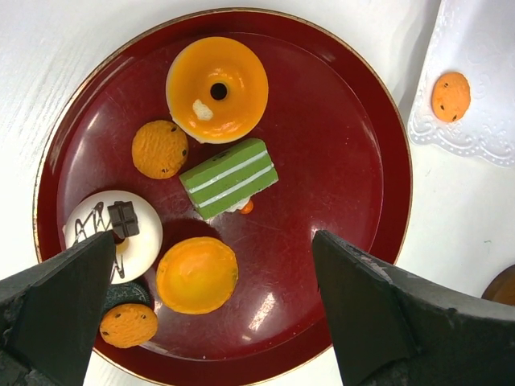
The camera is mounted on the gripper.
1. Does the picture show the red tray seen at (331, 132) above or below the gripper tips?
Above.
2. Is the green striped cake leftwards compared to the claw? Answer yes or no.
No.
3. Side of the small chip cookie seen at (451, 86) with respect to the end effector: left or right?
Right.
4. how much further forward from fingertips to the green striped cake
Approximately 0.088 metres.
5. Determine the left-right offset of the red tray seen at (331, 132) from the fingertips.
Right by 0.099 metres.
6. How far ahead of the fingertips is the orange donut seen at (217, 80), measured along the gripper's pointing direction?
Approximately 0.124 metres.
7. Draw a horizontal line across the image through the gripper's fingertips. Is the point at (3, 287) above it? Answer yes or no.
No.
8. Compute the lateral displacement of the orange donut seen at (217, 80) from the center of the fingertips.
Right by 0.003 metres.
